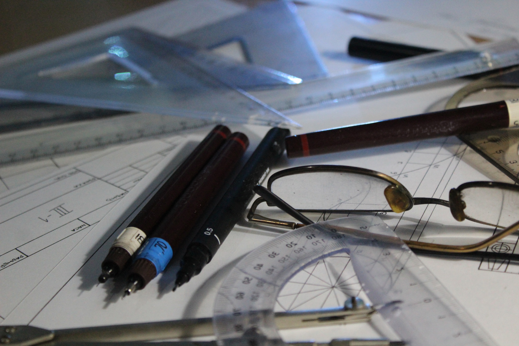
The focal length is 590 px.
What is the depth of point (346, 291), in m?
0.205
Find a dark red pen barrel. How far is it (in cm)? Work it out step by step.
Position in the image: (400, 129)
Edges: (286, 148), (507, 113)
Apparent size = sqrt((507 - 286)**2 + (148 - 113)**2) = 224 px
Real size ~ 9.9 cm
Distance = focal length * real size / apparent size = 590 * 9.9 / 224 = 26.1 cm
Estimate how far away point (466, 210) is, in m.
0.224
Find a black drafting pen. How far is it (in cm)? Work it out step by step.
Position in the image: (230, 205)
Edges: (174, 289), (283, 129)
Apparent size = sqrt((283 - 174)**2 + (289 - 129)**2) = 194 px
Real size ~ 7.6 cm
Distance = focal length * real size / apparent size = 590 * 7.6 / 194 = 23.1 cm
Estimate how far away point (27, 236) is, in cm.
24.5
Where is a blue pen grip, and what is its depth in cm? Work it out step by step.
Position in the image: (156, 253)
Edges: (144, 245), (168, 261)
Apparent size = sqrt((168 - 144)**2 + (261 - 245)**2) = 29 px
Real size ~ 1.1 cm
Distance = focal length * real size / apparent size = 590 * 1.1 / 29 = 22.4 cm
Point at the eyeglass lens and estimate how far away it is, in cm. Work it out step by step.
Position in the image: (331, 191)
Edges: (270, 188), (383, 193)
Apparent size = sqrt((383 - 270)**2 + (193 - 188)**2) = 113 px
Real size ~ 4.5 cm
Distance = focal length * real size / apparent size = 590 * 4.5 / 113 = 23.5 cm
